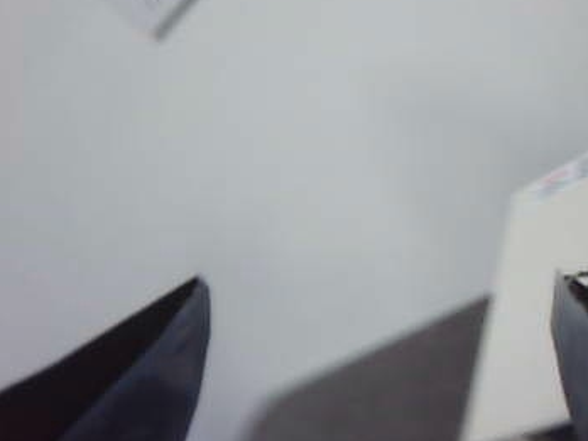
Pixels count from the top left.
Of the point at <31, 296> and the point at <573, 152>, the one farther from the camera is the point at <31, 296>.
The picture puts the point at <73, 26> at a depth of seven hundred ninety-four millimetres.
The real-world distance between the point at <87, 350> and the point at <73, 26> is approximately seven hundred forty-eight millimetres.
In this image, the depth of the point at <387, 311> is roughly nine hundred thirty-five millimetres.
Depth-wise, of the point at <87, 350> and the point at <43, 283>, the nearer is the point at <87, 350>.
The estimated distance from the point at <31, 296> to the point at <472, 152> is six hundred fifty-eight millimetres.
